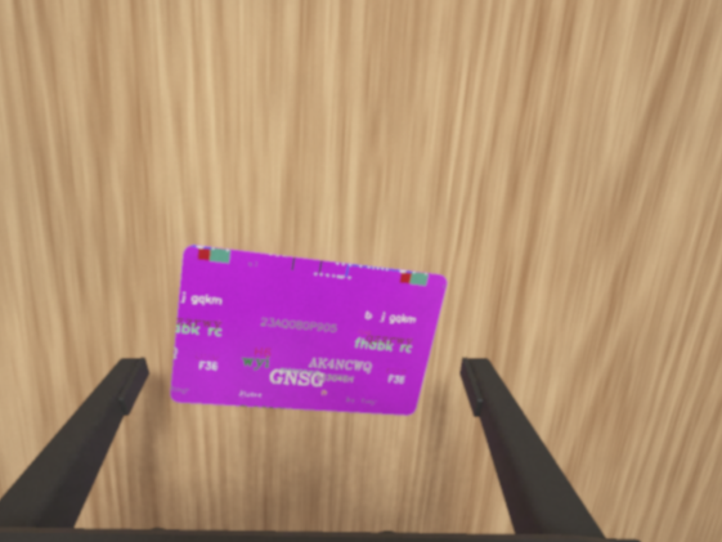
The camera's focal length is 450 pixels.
1. Of the spot at pixel [380, 506] and the card at [301, 332], which has the smaller depth? Reply in plain English.
The card at [301, 332], I think.
2. What depth does the camera see the spot at pixel [696, 133] at? Report lengths in inches. Reply in plain English.
The depth is 6.3 inches.
3. What depth would a depth sensor at the camera report for the spot at pixel [206, 152]? Report lengths in inches. Reply in plain English.
It's 5.0 inches away.
4. Measure the spot at pixel [206, 152] to the card at [301, 332], straight line. Report lengths in inches. Reply in plain English.
My estimate is 2.5 inches.
